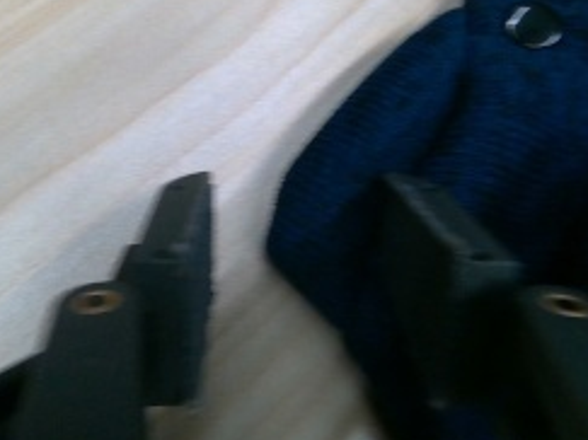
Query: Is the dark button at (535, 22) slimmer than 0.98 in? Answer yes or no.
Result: yes
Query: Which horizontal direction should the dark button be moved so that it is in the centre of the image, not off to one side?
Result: left
